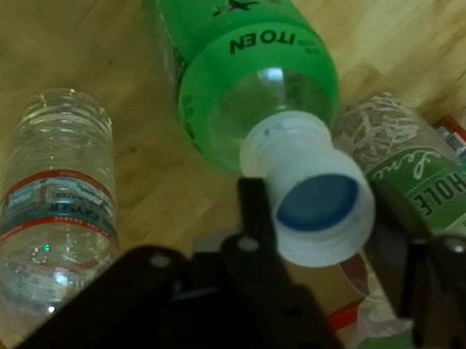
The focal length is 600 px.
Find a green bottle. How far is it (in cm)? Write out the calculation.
Pixel: (249, 66)
Edges: (181, 124), (335, 71)
Apparent size = sqrt((335 - 181)^2 + (124 - 71)^2) = 163 px
Real size: about 6.1 cm
Distance = focal length * real size / apparent size = 600 * 6.1 / 163 = 22.5 cm
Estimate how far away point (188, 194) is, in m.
0.447
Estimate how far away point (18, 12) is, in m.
0.349
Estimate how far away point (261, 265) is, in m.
0.119
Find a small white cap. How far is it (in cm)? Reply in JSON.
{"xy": [321, 199], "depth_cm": 17.0}
